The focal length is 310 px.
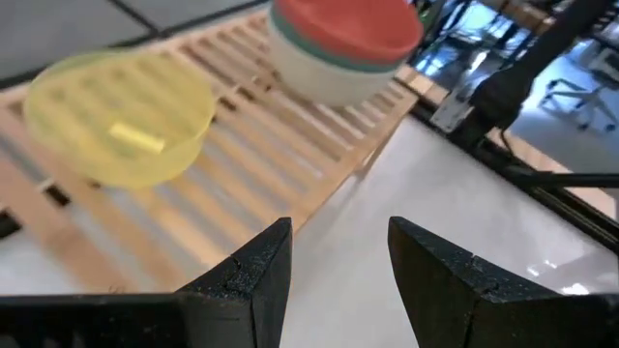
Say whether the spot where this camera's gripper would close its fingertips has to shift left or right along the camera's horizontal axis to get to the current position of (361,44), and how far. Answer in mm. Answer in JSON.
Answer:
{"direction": "right", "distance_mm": 31}

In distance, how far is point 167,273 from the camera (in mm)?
210

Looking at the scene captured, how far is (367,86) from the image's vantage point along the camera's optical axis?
0.301 metres

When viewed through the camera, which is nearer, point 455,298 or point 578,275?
point 455,298

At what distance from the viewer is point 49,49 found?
5.125 feet

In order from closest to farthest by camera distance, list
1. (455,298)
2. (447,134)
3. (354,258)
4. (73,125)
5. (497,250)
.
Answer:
(455,298)
(73,125)
(354,258)
(497,250)
(447,134)

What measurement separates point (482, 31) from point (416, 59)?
111.2 centimetres

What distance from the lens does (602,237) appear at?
2.044 feet

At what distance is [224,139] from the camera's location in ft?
0.938

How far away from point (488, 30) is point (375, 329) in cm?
348.3

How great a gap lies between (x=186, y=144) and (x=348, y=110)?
0.209 meters

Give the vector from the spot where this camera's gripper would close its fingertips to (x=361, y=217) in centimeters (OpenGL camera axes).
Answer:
(6.9, -4.7, -39.5)

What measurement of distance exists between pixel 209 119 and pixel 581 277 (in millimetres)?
681

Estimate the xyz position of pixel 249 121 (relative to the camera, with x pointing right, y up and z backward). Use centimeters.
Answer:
(-6.4, 5.7, -32.0)

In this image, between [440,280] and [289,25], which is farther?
[289,25]

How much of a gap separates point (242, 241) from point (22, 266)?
27.1 cm

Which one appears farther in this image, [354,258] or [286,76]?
[354,258]

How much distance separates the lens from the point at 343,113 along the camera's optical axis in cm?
36.5

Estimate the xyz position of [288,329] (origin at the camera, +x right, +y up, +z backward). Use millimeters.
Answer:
(-28, -182, -373)

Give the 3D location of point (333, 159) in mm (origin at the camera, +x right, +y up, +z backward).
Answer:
(21, 17, -318)

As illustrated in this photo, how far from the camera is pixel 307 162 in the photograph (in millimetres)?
306

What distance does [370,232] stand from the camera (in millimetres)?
492

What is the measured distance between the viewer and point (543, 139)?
97.67 inches

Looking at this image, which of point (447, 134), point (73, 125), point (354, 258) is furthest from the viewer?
point (447, 134)

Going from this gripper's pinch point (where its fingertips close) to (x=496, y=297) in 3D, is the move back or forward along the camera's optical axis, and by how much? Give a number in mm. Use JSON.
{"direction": "back", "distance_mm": 53}

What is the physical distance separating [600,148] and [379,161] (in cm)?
311.1

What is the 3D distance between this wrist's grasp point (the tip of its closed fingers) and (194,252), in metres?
0.153
